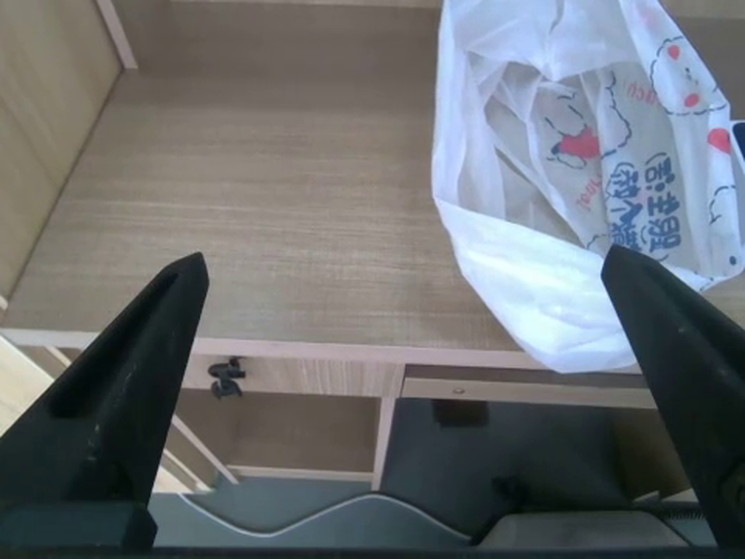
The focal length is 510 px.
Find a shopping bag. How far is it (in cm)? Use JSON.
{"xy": [559, 171], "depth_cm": 49.3}
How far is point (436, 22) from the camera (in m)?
0.64
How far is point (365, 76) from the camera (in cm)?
57.6
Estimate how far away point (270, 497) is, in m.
1.00
